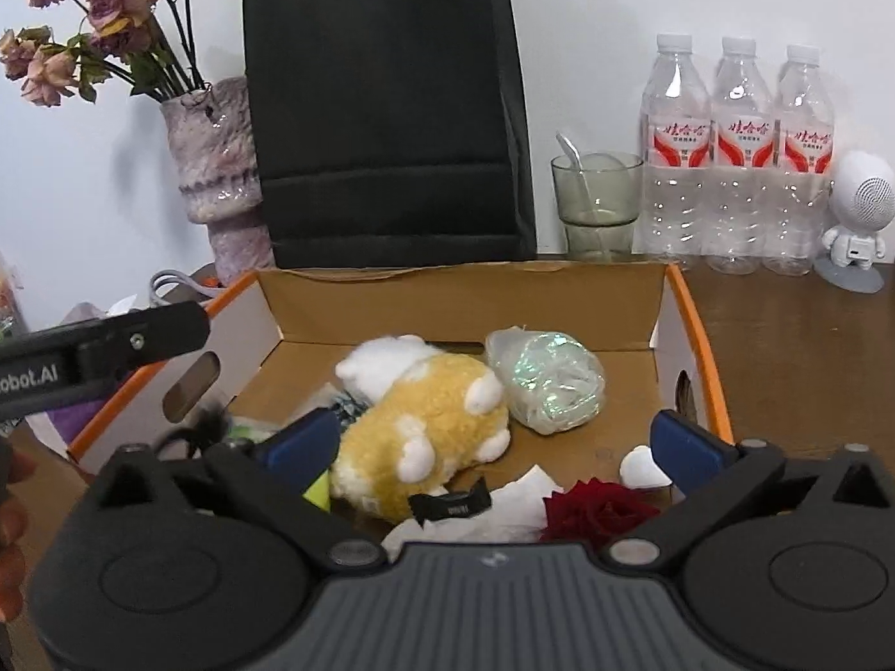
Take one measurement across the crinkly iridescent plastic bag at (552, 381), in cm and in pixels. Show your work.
Actual size: about 6.1 cm
Edges: (528, 330), (574, 428)
Size in pixels = sqrt((574 - 528)^2 + (428 - 330)^2) = 108 px
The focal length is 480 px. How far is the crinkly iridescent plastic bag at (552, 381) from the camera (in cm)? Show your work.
Distance from the camera = focal length * actual size / size in pixels = 480 * 6.1 / 108 = 27.1 cm
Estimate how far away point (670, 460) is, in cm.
11.7
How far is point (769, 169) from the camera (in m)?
0.37
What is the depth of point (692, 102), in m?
0.37
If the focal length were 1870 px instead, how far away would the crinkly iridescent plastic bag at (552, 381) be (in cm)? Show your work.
Distance from the camera = focal length * actual size / size in pixels = 1870 * 6.1 / 108 = 105.6 cm
